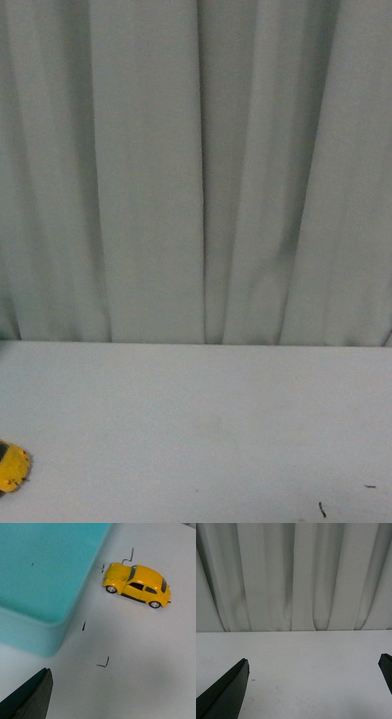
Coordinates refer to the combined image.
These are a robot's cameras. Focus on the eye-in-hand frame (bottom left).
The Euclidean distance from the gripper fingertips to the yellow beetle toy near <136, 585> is 249 mm.
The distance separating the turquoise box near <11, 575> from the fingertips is 279 mm.
